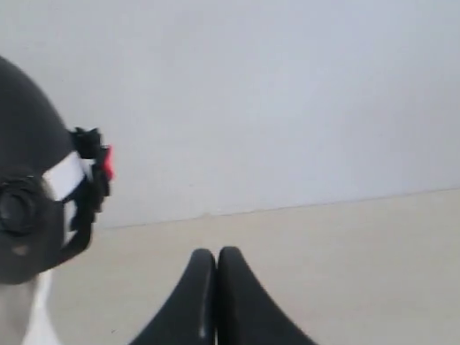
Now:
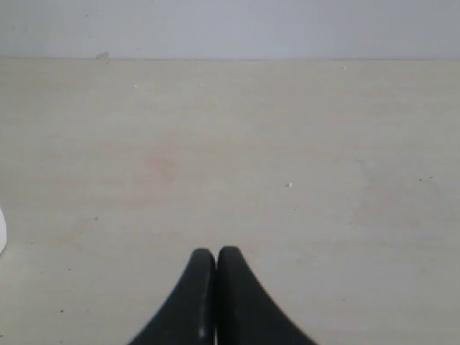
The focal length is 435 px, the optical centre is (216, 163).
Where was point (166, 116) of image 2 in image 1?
[272, 279]
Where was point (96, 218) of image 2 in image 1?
out of view
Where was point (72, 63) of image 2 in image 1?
[182, 228]
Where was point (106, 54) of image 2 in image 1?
[209, 216]
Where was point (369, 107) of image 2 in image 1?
out of view
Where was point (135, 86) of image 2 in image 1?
[239, 247]
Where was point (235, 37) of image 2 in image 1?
[322, 187]
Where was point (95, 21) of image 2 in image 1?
[198, 192]
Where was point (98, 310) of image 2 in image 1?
out of view
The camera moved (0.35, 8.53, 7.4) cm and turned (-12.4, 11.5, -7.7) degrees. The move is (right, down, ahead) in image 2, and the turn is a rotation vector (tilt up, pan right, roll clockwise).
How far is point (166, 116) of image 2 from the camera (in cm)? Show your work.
Match in image 1: (272, 279)
Lens distortion: small
With the camera's turn undone = (272, 279) rotated by (12.4, -11.5, 7.7) degrees = (175, 182)
Parallax in y = 182 − 116 = 66 px
Pixels from centre = 182 − 163 = 19 px
Depth = (focal length × move down − pixels from centre × move ahead) ÷ parallax = (435 × 8.53 − 19 × 7.4) ÷ 66 = (3710.55 − 140.6) ÷ 66 = 3569.95 ÷ 66 = 54.1 cm
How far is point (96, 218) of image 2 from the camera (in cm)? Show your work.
Match in image 1: out of view, so can't triangulate
Depth ≈ 39.3 cm
